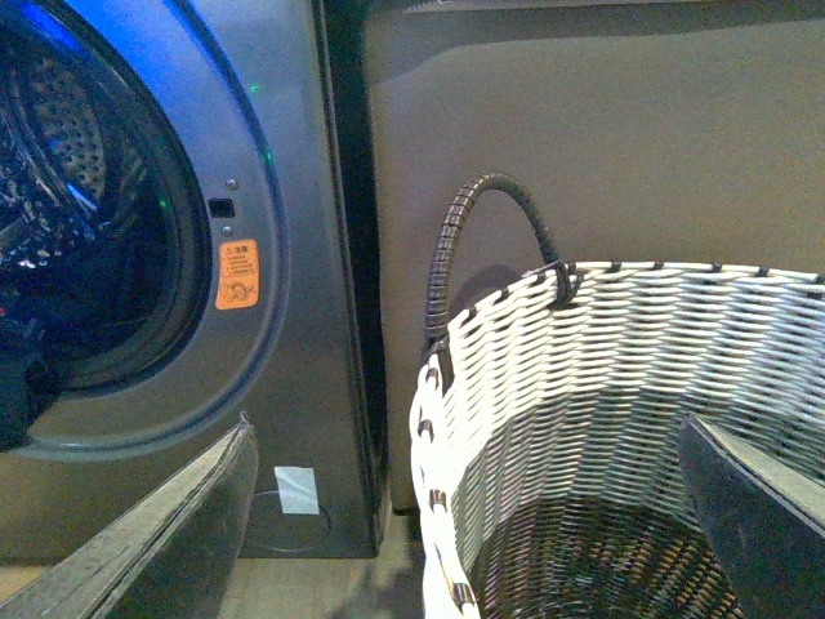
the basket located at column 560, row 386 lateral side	right
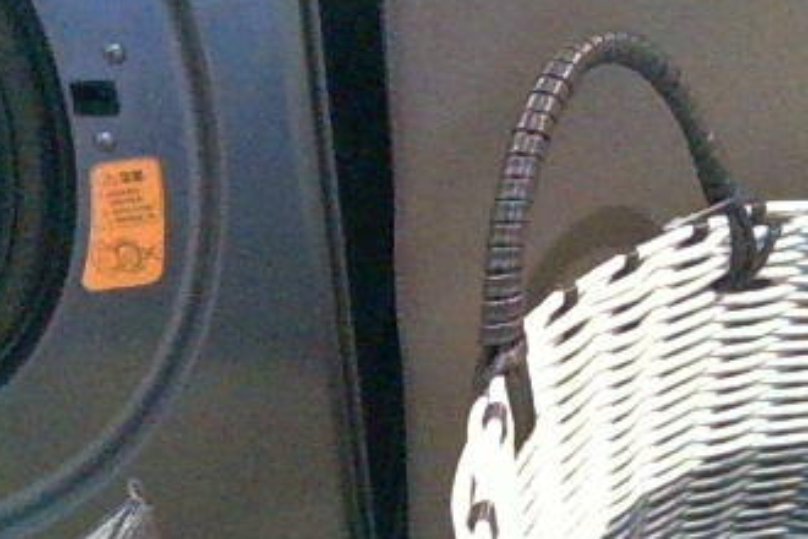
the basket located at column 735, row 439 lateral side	right
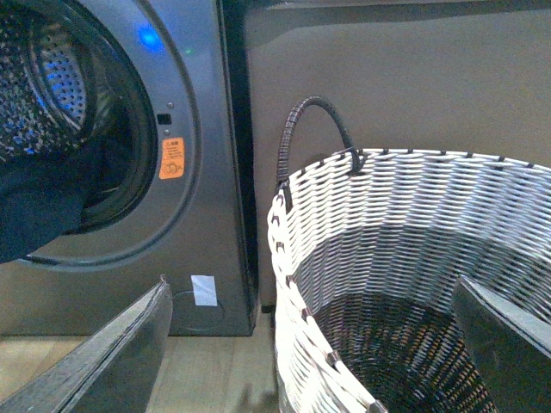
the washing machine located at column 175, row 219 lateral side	left
